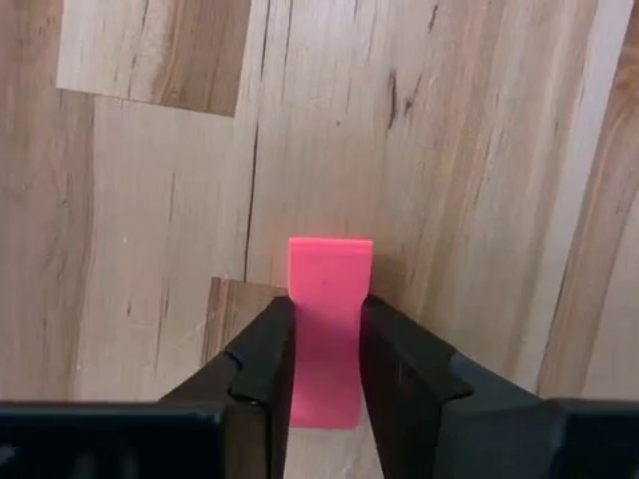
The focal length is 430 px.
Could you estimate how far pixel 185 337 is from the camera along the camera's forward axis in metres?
0.114

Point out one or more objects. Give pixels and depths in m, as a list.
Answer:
- small pink eraser (329, 300): 0.099 m

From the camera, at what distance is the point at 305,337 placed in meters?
0.100

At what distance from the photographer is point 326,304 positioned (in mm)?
99

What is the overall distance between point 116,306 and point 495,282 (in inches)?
3.94

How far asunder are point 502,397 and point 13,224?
0.118 m

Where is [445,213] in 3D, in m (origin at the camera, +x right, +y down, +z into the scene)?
(0.031, -0.007, 0.111)

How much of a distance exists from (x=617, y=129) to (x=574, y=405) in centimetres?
9.6

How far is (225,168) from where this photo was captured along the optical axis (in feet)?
0.351

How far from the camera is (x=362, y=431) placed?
119 mm

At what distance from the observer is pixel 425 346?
78mm

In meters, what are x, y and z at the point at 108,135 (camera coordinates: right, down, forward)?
(-0.053, -0.026, 0.105)

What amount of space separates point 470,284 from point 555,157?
3.7 centimetres

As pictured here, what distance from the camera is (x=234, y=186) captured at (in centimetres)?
10.8

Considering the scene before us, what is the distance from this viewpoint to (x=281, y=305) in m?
0.096
